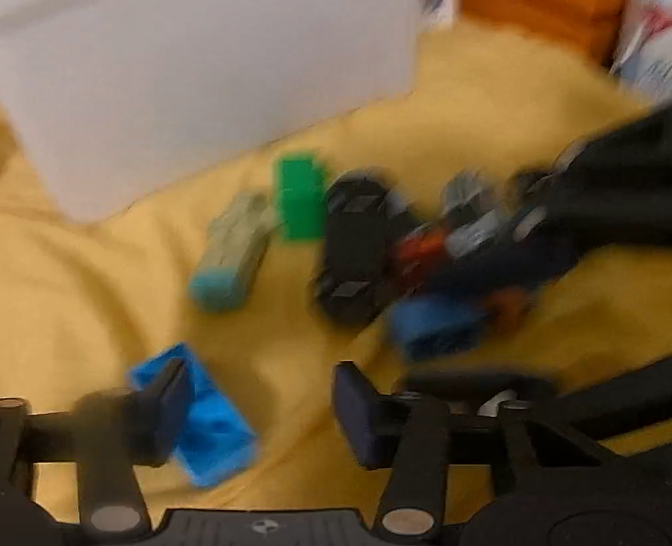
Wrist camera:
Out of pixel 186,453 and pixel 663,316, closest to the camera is pixel 186,453.
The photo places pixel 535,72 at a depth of 311mm.
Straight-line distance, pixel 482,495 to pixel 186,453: 96mm.
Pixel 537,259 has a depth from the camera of 141mm.
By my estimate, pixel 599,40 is 319mm from the camera.
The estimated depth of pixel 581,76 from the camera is 302mm.
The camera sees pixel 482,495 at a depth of 144mm.
